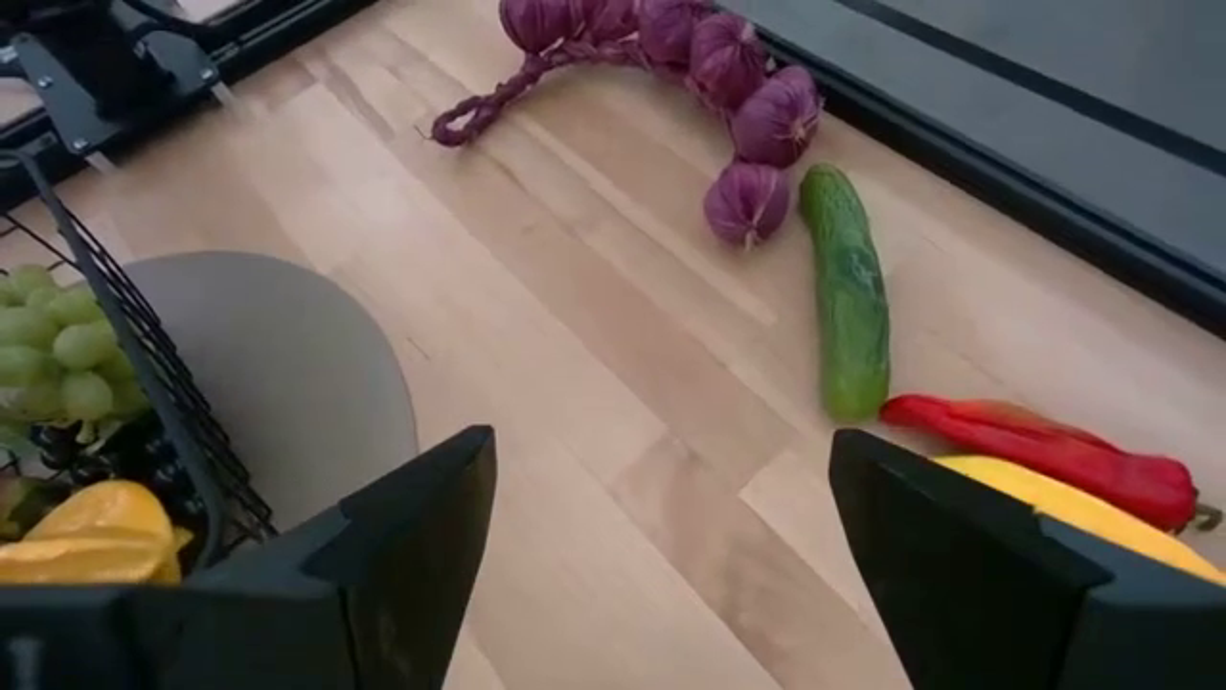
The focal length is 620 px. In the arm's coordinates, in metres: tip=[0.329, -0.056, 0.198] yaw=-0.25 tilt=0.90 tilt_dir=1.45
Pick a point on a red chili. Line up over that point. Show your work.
Red chili: pixel (1142, 482)
Where the gripper would land: (706, 609)
Error right in the image ≈ 0.191 m
Error up in the image ≈ 0.045 m
Image right, in the arm's axes = (cos(yaw), sin(yaw)) = (cos(-0.25), sin(-0.25)) = (0.969, -0.247)
Image up, in the arm's axes = (-sin(yaw), cos(yaw)) = (0.247, 0.969)
Move = error right · image right + error up · image up = 0.191 · (0.969, -0.247) + 0.045 · (0.247, 0.969) = (0.196, -0.004) m
Target = tip + move = (0.329, -0.056) + (0.196, -0.004) = (0.525, -0.060) m
Distance to move = √(0.196² + (-0.004)²) = 0.196 m
Already lined up (within 0.02 m)? 0.196 ≥ 0.02, so no
